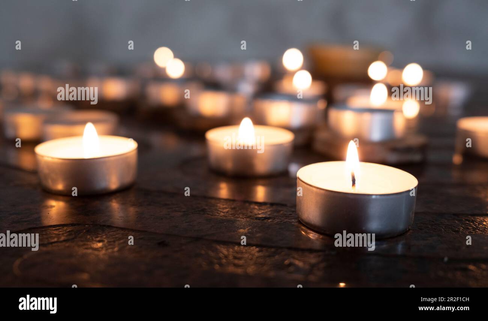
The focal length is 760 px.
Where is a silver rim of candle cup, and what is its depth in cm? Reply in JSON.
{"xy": [355, 211], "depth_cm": 22.7}
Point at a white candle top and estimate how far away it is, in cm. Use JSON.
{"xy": [363, 178], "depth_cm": 26.1}
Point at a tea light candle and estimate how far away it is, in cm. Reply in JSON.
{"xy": [356, 196], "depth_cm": 22.6}
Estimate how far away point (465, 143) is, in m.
0.33
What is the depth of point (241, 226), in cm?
24.3
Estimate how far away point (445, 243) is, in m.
0.23
